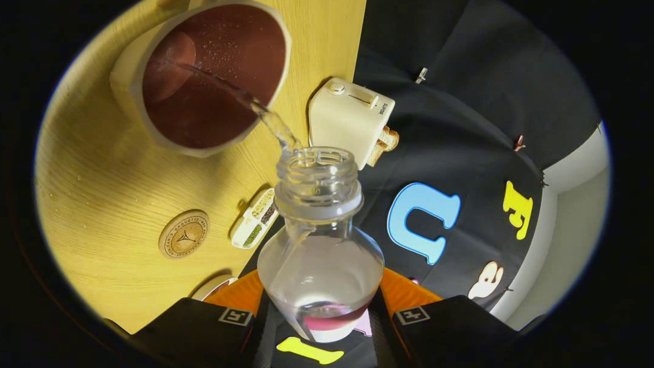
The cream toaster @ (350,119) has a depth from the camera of 35.4 cm.
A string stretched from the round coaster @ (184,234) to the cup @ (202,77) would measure 21.0 cm.
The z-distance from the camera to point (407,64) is 77.3 cm.
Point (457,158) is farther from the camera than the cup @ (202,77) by 66.4 cm.
